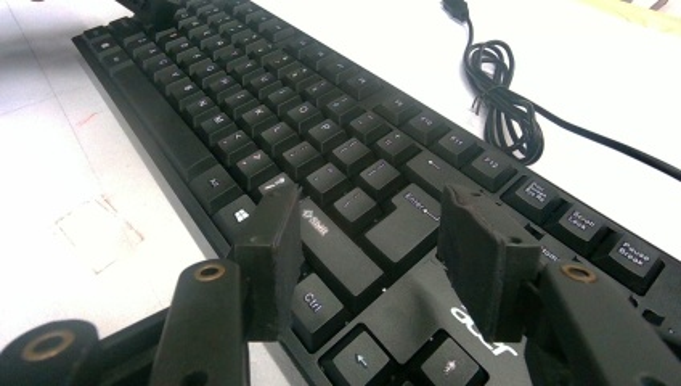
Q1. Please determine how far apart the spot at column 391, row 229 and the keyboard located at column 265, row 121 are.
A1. 8.8 centimetres

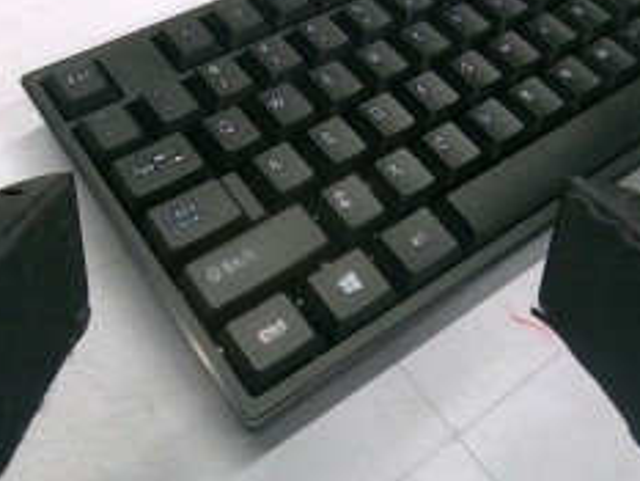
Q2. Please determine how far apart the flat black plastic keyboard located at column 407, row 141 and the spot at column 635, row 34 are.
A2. 9.9 centimetres

